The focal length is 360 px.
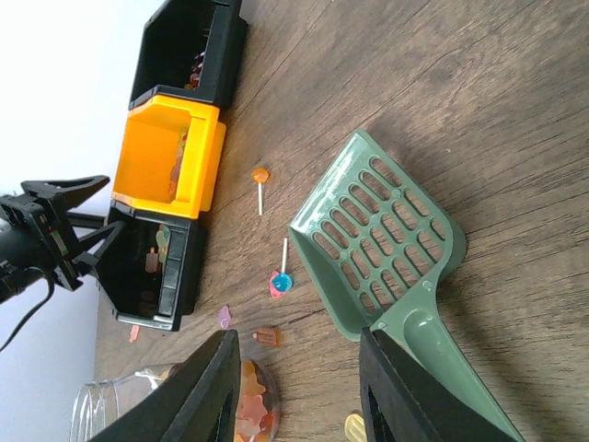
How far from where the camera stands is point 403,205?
209mm

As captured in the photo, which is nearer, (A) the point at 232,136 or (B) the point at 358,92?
(B) the point at 358,92

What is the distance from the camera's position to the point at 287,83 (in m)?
0.326

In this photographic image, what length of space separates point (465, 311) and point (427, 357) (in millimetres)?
30

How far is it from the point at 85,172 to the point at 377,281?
2.467 feet

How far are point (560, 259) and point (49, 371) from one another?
93.4 cm

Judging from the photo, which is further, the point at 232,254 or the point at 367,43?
the point at 232,254

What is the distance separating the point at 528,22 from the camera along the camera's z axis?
0.168 m

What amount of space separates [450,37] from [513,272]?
133 millimetres

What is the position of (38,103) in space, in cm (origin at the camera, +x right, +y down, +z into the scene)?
(-41.6, -19.2, 58.0)

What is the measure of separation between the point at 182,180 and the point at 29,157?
1.699 ft

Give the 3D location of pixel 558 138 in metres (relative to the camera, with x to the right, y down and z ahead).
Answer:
(0.113, -0.035, 0.151)

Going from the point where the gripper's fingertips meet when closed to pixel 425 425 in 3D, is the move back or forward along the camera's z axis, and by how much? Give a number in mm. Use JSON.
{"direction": "back", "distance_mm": 41}

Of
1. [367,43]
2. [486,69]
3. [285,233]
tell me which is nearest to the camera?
[486,69]

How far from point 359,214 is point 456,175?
6.7 centimetres

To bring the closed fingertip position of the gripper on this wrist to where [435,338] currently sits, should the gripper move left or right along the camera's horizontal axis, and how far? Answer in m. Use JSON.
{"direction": "right", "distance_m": 0.063}

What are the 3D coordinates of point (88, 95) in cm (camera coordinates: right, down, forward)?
(-33.4, -20.6, 58.3)

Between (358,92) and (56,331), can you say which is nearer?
(358,92)

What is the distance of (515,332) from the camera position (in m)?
0.154

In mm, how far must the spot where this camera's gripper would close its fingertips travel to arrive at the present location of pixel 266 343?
208

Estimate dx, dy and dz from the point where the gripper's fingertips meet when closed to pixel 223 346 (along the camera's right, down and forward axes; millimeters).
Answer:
(-17, -6, -13)

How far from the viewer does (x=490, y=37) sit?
0.594 ft

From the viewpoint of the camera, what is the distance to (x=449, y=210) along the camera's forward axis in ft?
0.610

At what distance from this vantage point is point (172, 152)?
0.499 metres

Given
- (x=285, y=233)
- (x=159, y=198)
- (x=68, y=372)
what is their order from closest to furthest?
(x=285, y=233) → (x=159, y=198) → (x=68, y=372)

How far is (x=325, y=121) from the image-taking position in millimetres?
276

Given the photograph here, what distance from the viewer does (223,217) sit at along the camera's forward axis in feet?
1.271
